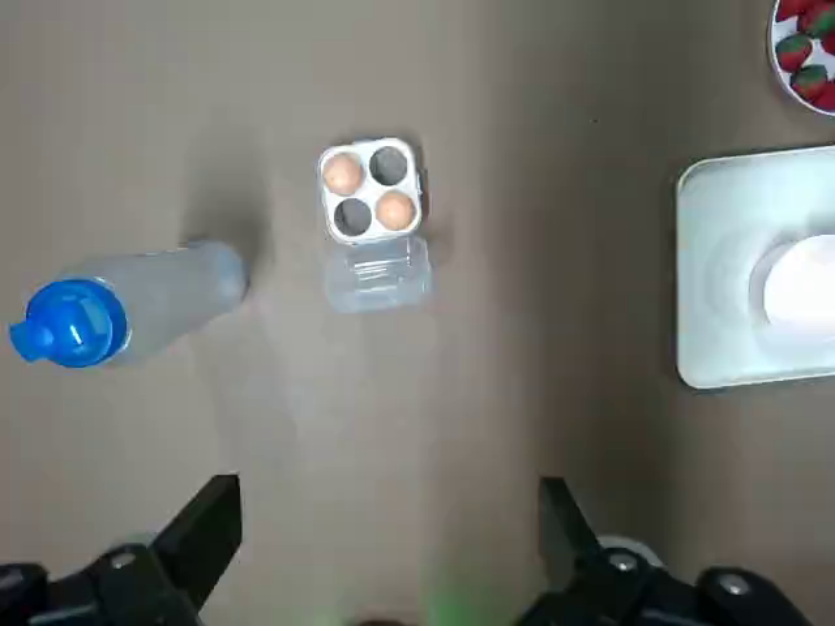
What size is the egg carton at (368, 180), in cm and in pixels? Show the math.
True span ≈ 10.4 cm
Opposite edges: (362, 141), (378, 240)
Apparent span = √((378 − 362)² + (240 − 141)²) = 100 px
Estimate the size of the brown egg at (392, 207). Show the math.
True span ≈ 4.0 cm
Opposite edges: (381, 197), (409, 224)
Apparent span = √((409 − 381)² + (224 − 197)²) = 39 px
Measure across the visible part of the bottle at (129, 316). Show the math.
True span ≈ 8.3 cm
Opposite edges: (120, 255), (136, 360)
Apparent span = √((136 − 120)² + (360 − 255)²) = 106 px
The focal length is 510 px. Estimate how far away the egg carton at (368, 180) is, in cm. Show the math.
Distance from the camera = focal length × true span / apparent span = 510 × 10.4 / 100 = 53.0 cm
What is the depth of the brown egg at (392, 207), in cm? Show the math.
Distance from the camera = focal length × true span / apparent span = 510 × 4.0 / 39 = 52.3 cm
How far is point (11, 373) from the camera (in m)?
0.60
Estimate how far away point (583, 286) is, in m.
0.59
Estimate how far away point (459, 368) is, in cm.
60.9
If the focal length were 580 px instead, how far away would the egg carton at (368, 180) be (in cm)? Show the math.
Distance from the camera = focal length × true span / apparent span = 580 × 10.4 / 100 = 60.3 cm
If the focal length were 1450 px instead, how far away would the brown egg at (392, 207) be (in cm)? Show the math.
Distance from the camera = focal length × true span / apparent span = 1450 × 4.0 / 39 = 148.7 cm
